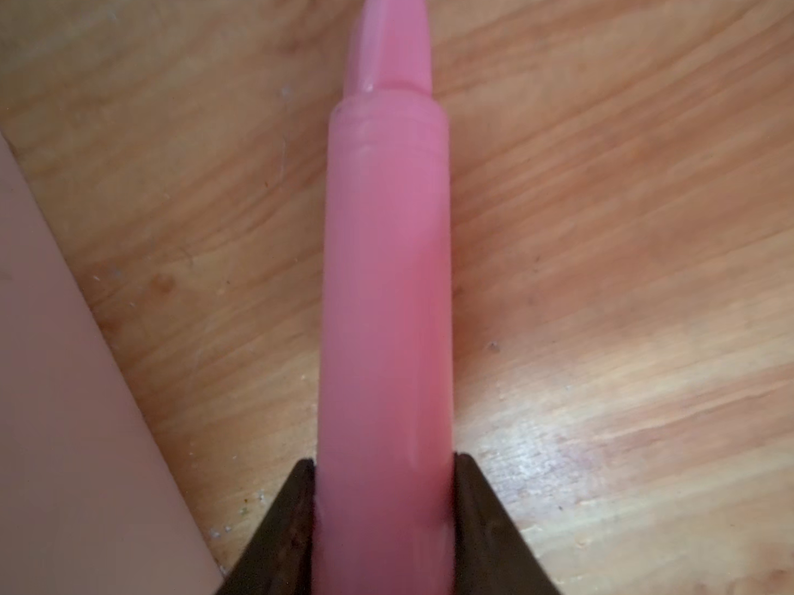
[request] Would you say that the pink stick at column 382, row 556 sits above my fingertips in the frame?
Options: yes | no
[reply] no
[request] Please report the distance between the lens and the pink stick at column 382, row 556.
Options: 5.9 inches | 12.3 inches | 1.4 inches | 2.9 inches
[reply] 2.9 inches
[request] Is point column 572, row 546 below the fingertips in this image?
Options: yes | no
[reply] yes
